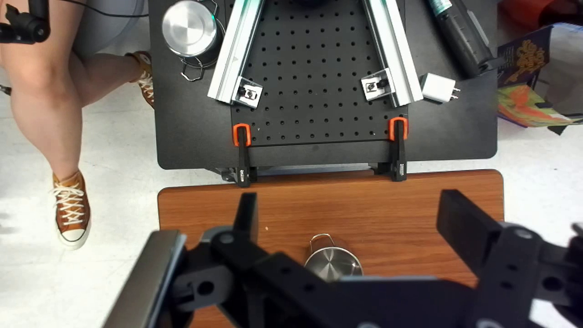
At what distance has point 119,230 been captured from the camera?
4.780 ft

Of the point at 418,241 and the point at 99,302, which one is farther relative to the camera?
the point at 99,302

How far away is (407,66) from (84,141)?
140.6 cm

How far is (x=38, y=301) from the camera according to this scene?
149.2 cm

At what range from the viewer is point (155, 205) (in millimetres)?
1445

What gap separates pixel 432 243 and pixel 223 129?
41.8cm

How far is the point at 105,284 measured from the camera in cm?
147.4

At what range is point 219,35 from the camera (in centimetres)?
56.4

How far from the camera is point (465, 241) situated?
0.452ft

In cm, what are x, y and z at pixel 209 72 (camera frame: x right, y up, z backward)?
(-14.6, 16.2, -58.9)

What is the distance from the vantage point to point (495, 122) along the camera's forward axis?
579 mm

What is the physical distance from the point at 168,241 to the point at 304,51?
0.52m

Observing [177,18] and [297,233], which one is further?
[297,233]

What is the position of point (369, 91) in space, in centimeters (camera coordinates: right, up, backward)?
(13.3, 12.6, -57.2)

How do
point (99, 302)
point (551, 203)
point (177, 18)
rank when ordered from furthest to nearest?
point (99, 302), point (551, 203), point (177, 18)

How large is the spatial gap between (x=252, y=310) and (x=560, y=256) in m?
0.10

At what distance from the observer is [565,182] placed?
1.34 meters

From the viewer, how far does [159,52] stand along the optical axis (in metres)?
0.59

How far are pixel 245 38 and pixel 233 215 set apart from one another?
1.010ft

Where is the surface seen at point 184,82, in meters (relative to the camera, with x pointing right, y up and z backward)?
(-0.192, 0.147, -0.593)

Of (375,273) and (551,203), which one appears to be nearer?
(375,273)

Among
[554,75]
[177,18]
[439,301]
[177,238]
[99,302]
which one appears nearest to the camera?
[439,301]

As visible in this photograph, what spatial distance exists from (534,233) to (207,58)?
544 millimetres
